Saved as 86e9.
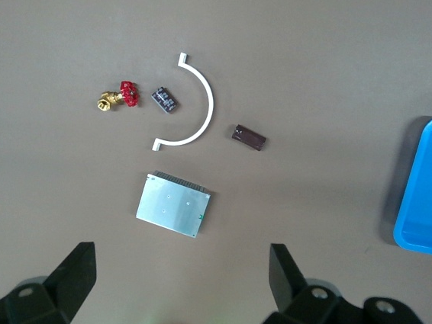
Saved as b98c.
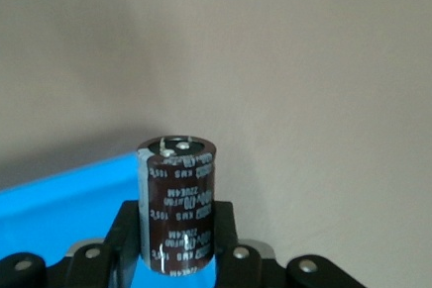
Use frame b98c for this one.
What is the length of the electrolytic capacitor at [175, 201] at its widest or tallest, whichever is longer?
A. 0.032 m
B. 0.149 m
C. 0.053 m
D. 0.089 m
C.
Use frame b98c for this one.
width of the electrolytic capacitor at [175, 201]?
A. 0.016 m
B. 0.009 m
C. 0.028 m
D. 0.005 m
C.
